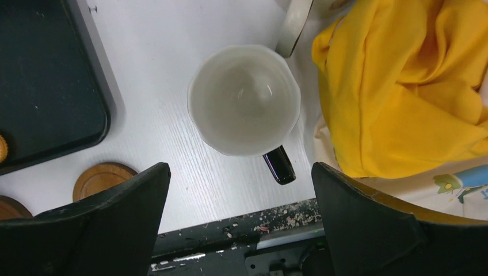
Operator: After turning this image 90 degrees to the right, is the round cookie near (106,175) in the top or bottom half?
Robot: Top.
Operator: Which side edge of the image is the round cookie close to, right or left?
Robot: Left.
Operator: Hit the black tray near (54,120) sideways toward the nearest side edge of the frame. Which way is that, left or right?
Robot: Left.
